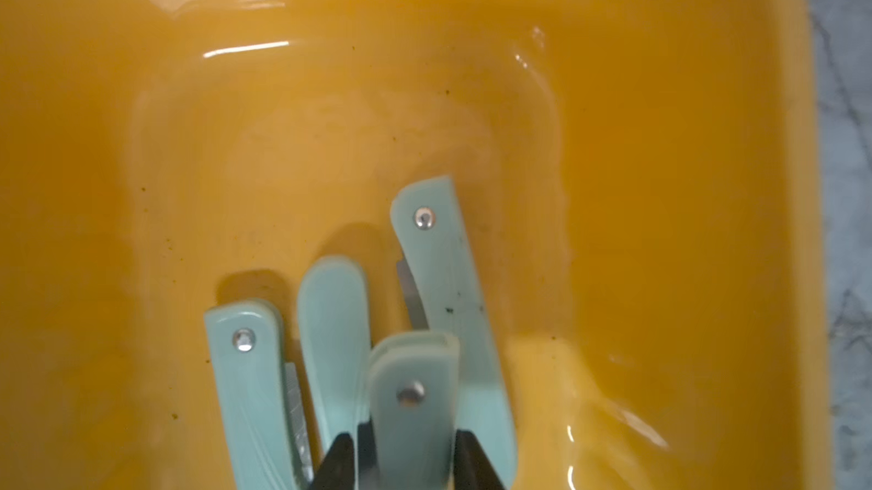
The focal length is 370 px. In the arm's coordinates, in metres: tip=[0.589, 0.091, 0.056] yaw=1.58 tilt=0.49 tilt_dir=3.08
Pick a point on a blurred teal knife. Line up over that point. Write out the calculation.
Blurred teal knife: at (414, 389)
Going straight down, the gripper lands at: (407, 453)
Error right in the picture ≈ 0.001 m
Error up in the picture ≈ 0.021 m
Picture right, in the arm's axes = (cos(yaw), sin(yaw)) = (cos(1.58), sin(1.58)) = (-0.009, 1.000)
Picture up, in the arm's axes = (-sin(yaw), cos(yaw)) = (-1.000, -0.009)
Move = error right * picture right + error up * picture up = 0.001 * (-0.009, 1.000) + 0.021 * (-1.000, -0.009) = (-0.021, 0.001) m
New position = tip + move = (0.589, 0.091) + (-0.021, 0.001) = (0.568, 0.092) m
Length of the move = sqrt((-0.021)^2 + 0.001^2) = 0.021 m
Lined up to begin with (within 0.02 m)? 0.021 >= 0.02, so no
